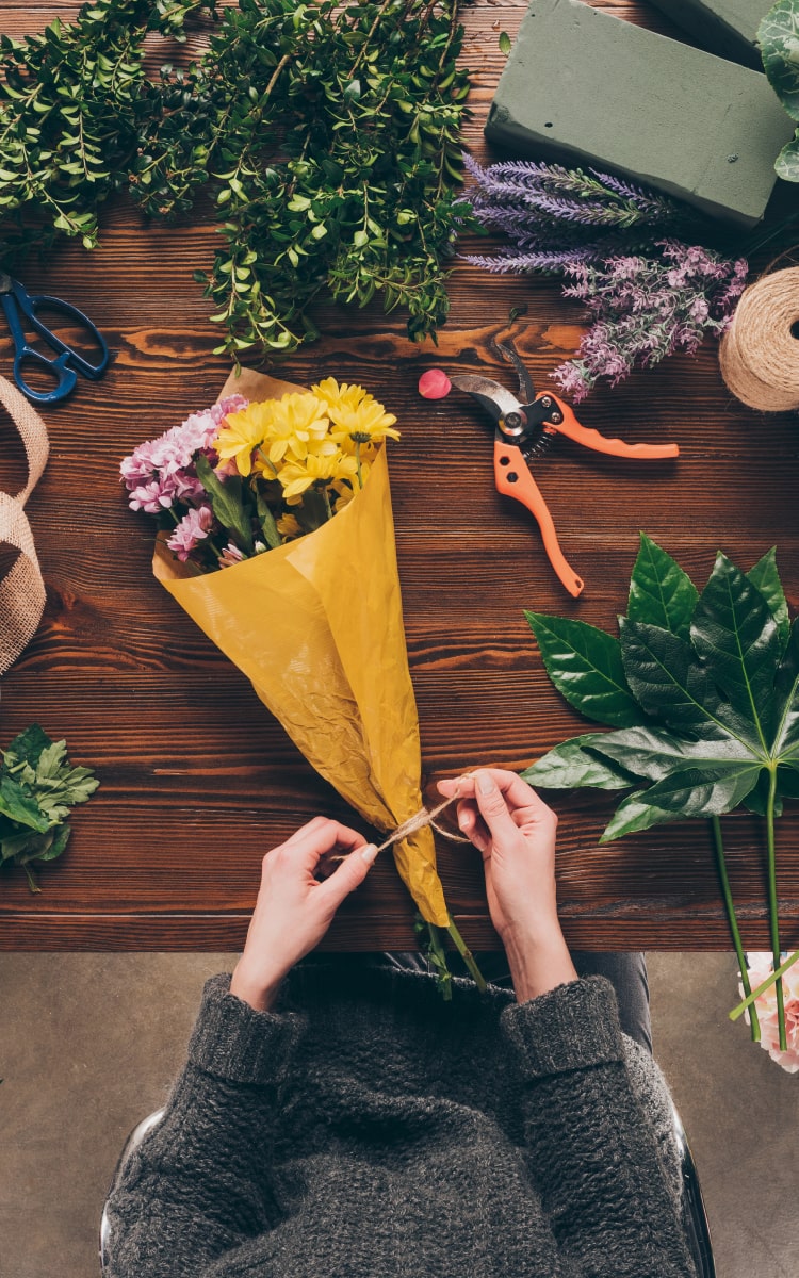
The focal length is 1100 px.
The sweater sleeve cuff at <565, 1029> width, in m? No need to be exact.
0.09
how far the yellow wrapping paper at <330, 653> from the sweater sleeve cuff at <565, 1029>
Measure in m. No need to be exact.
0.34
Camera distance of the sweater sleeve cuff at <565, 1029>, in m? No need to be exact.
0.84
